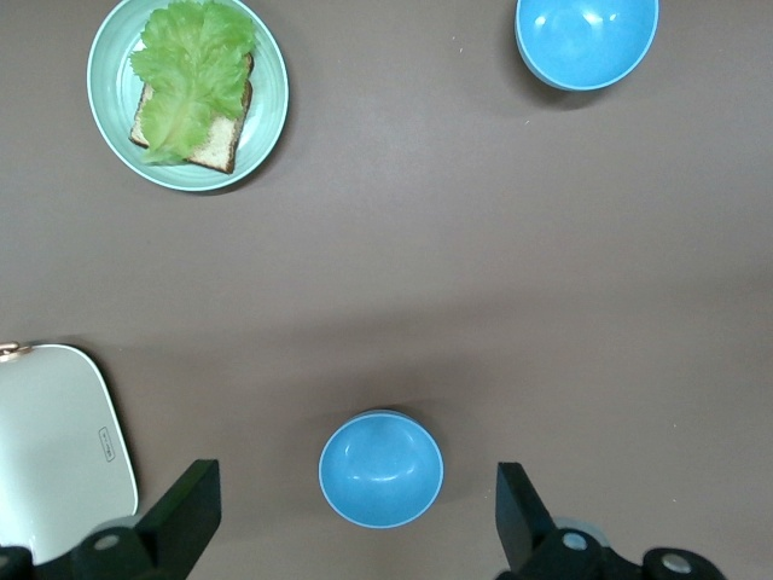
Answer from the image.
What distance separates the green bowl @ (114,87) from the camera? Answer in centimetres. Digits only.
47.3
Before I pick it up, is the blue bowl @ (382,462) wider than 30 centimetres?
no
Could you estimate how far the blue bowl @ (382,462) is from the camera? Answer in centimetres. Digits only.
54.3
